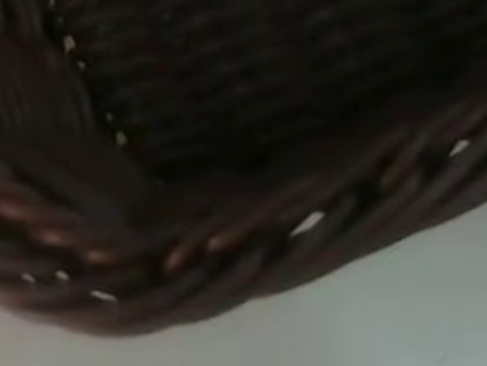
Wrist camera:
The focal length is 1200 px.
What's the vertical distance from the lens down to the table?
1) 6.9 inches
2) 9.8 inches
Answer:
2) 9.8 inches
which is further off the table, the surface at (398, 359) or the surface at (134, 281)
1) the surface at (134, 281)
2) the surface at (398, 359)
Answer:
1) the surface at (134, 281)
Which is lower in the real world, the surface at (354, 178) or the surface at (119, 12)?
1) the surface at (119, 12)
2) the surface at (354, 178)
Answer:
1) the surface at (119, 12)
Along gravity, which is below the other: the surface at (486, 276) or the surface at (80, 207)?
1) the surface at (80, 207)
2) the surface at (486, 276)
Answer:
2) the surface at (486, 276)
